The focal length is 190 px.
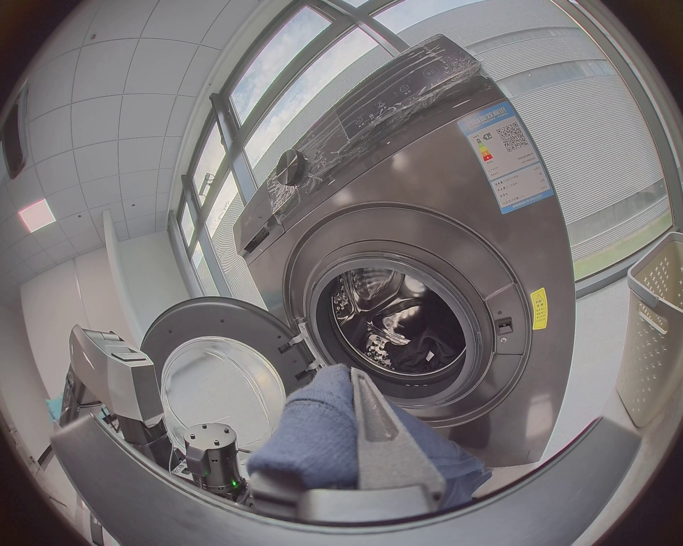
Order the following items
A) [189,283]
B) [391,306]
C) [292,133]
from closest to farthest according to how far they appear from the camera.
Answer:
[391,306] → [292,133] → [189,283]

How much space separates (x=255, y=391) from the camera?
29.3cm

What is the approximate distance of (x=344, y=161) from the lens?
8.68 inches

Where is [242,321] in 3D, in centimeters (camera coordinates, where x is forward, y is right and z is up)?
(35.6, -21.1, -10.6)

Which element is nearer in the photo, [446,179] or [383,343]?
[446,179]

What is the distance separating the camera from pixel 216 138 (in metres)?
1.571

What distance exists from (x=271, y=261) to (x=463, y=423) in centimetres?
51.0

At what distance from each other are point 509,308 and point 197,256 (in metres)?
3.795

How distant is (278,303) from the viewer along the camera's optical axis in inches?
17.02

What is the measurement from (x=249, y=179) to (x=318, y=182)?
157.1cm

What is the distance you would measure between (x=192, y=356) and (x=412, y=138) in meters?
0.523

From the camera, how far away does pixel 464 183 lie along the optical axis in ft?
0.530

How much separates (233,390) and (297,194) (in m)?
0.384

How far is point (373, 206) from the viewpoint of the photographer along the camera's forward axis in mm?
230

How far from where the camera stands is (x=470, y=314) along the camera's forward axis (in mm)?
204

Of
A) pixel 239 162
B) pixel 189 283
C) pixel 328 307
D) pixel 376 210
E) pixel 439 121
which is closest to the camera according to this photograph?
pixel 439 121

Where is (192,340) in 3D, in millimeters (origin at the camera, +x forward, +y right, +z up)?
(316, -322, -147)

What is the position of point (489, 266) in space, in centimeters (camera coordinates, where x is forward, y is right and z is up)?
(17.7, 17.0, 0.7)

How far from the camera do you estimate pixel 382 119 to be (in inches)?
6.75

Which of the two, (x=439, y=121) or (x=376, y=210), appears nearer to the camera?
(x=439, y=121)

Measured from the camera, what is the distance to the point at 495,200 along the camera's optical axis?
149 mm

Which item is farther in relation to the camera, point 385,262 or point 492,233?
point 385,262

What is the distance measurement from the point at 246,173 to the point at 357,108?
1.664m
